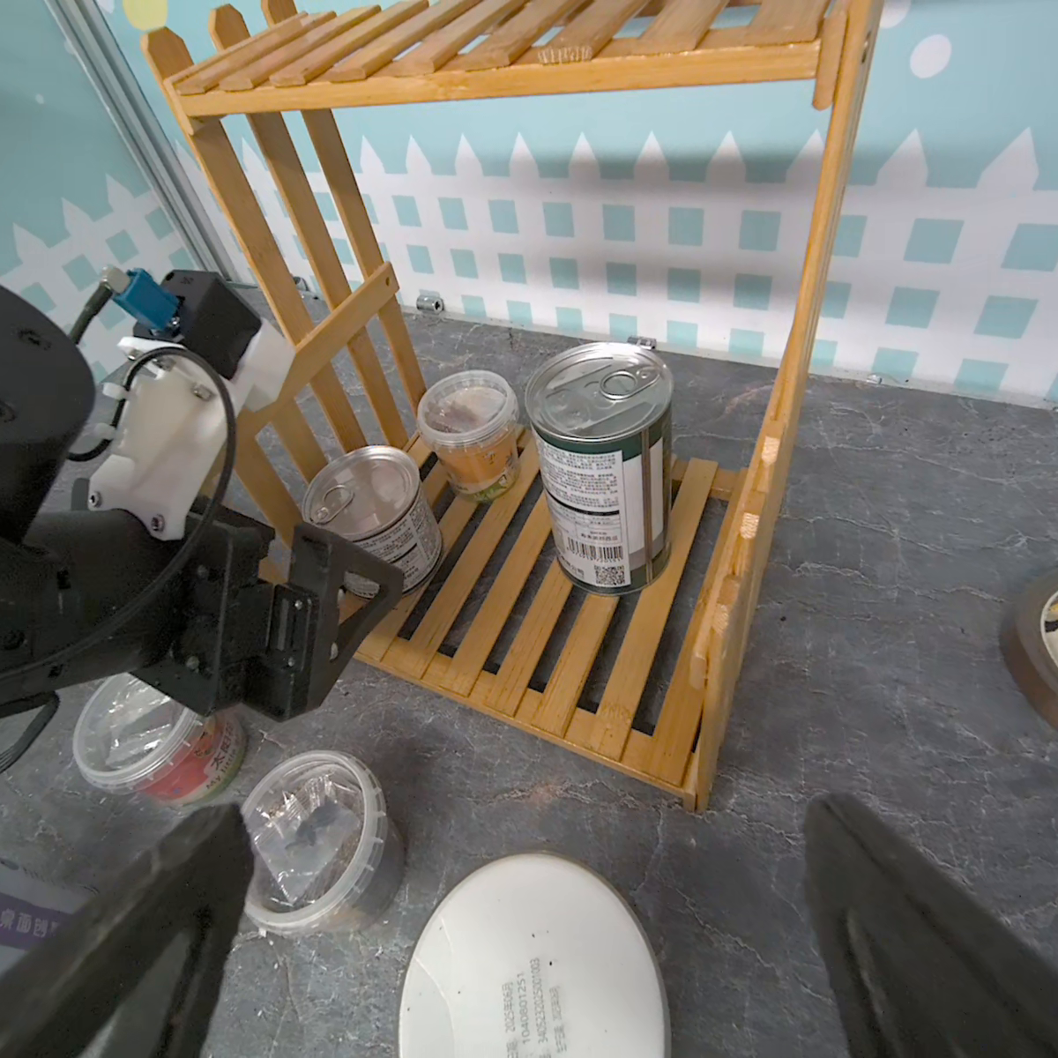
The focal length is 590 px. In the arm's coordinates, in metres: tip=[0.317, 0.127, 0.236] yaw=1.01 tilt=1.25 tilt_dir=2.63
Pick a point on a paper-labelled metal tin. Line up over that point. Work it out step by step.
Paper-labelled metal tin: pixel (362, 501)
Spot straight below the gripper: (591, 994)
Offset right in the image ~ -0.128 m
Offset up in the image ~ 0.240 m
Image right, in the arm's axes = (cos(yaw), sin(yaw)) = (cos(1.01), sin(1.01)) = (0.532, 0.847)
Image up, in the arm's axes = (-sin(yaw), cos(yaw)) = (-0.847, 0.532)
Move = offset right * image right + offset up * image up = -0.128 * (0.532, 0.847) + 0.240 * (-0.847, 0.532) = (-0.271, 0.019) m
Target = tip + move = (0.317, 0.127) + (-0.271, 0.019) = (0.046, 0.146) m
Length of the move = sqrt((-0.271)**2 + 0.019**2) = 0.272 m
Lined up before moving (within 0.02 m)? 0.272 >= 0.02, so no
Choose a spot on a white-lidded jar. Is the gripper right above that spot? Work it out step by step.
White-lidded jar: pixel (468, 409)
Spot straight below the gripper: (591, 994)
Offset right in the image ~ -0.063 m
Offset up in the image ~ 0.311 m
Image right, in the arm's axes = (cos(yaw), sin(yaw)) = (cos(1.01), sin(1.01)) = (0.532, 0.847)
Image up, in the arm's axes = (-sin(yaw), cos(yaw)) = (-0.847, 0.532)
Move = offset right * image right + offset up * image up = -0.063 * (0.532, 0.847) + 0.311 * (-0.847, 0.532) = (-0.297, 0.112) m
Target = tip + move = (0.317, 0.127) + (-0.297, 0.112) = (0.020, 0.239) m
Length of the move = sqrt((-0.297)**2 + 0.112**2) = 0.317 m
Lined up (within 0.02 m)? 0.317 >= 0.02, so no
